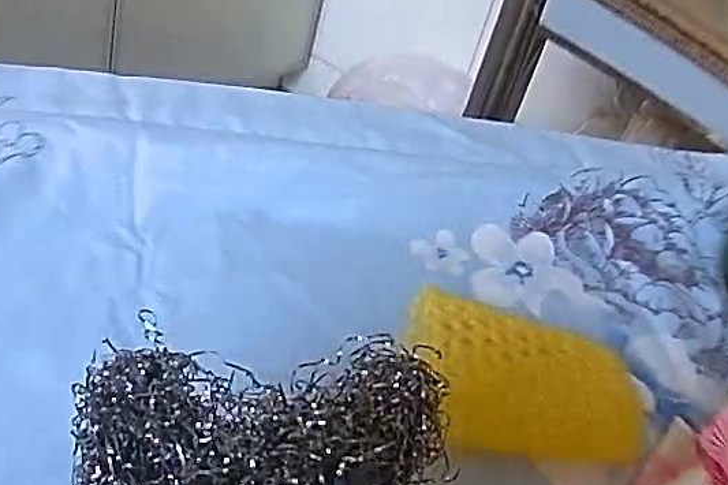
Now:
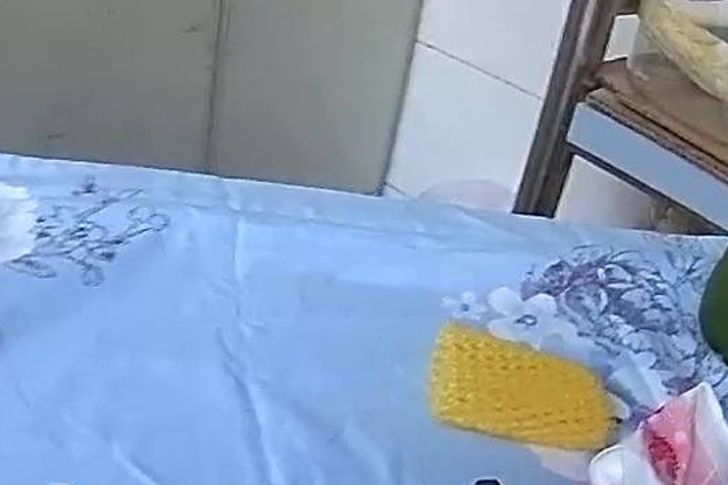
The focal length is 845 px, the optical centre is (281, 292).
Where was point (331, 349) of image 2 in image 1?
[266, 325]
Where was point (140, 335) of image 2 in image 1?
[1, 317]
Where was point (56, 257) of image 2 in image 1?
out of view
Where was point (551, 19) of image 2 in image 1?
out of view
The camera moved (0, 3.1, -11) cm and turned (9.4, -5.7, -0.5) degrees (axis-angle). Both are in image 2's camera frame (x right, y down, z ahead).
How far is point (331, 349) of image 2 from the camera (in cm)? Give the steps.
Same point in image 1: (266, 325)
Lens distortion: small
Without the rotation = (266, 325) rotated by (-9.4, 5.7, 0.5) degrees = (350, 467)
Shift in y = 467 − 349 = 118 px
Pixels from centre = 467 − 292 = 175 px
Depth = (focal length × move down − pixels from centre × move ahead) / shift = (845 × 3.1 − 175 × (-11)) / 118 = (2619.5 − (-1925)) / 118 = 4544.5 / 118 = 38.5 cm
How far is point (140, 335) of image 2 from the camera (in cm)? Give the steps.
Same point in image 1: (1, 317)
Lens distortion: too large to triangulate
Estimated depth ≈ 36.8 cm
